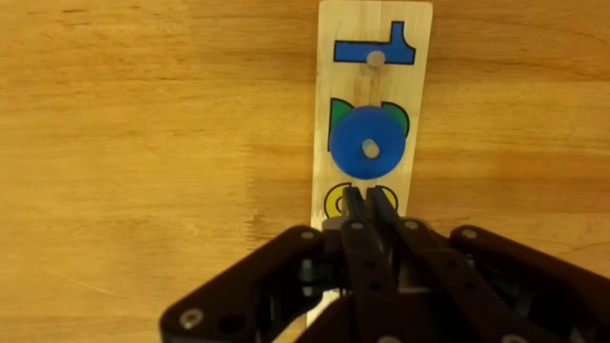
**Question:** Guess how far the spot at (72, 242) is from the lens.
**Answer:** ~8.9 inches

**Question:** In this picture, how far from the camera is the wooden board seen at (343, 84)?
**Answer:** ~7.3 inches

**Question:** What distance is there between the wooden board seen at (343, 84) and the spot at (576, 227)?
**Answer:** ~6.5 inches

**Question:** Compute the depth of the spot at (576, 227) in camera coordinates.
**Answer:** ~8.3 inches

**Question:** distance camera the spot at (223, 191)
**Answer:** ~8.3 inches

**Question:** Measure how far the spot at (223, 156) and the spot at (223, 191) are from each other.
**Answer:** ~0.9 inches

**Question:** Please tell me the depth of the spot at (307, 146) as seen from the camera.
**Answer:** ~7.9 inches

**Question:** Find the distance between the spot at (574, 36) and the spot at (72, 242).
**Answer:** ~12.2 inches

